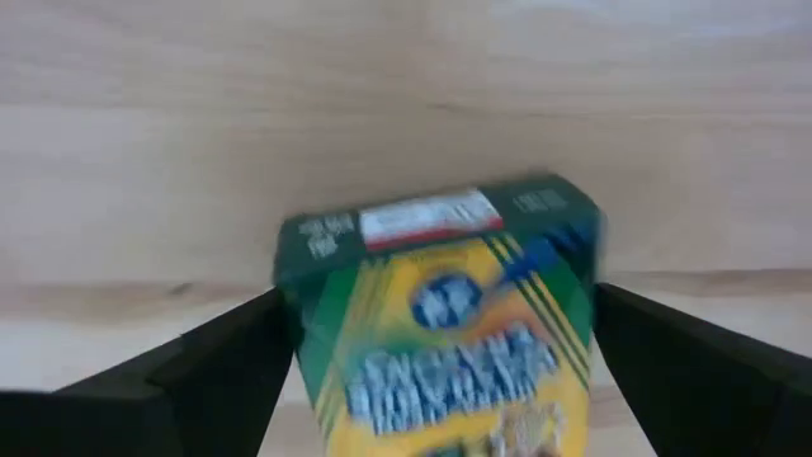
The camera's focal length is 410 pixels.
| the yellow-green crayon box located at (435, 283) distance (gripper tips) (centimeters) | 2.5 |
